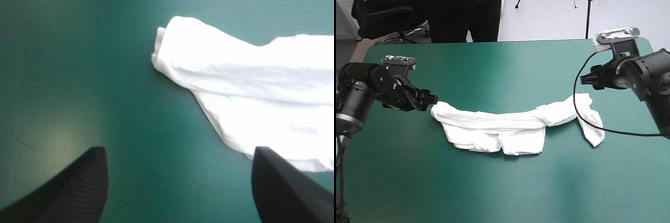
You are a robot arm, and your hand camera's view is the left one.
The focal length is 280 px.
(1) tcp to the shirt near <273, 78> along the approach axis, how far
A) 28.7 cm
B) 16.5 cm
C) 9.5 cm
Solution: B
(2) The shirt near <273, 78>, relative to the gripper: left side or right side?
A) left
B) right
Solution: B
